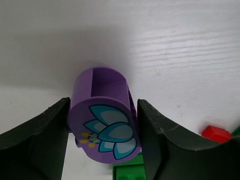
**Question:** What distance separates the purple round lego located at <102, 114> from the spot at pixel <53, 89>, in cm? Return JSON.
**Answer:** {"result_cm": 5.1}

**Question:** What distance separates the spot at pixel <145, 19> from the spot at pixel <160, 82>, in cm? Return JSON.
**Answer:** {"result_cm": 5.1}

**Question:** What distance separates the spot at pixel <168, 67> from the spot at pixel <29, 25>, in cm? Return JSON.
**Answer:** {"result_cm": 9.6}

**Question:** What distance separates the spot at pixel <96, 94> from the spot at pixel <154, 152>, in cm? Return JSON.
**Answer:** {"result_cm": 5.2}

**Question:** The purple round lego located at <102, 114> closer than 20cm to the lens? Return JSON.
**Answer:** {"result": true}

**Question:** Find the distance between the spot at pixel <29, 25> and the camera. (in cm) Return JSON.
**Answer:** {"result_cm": 11.8}

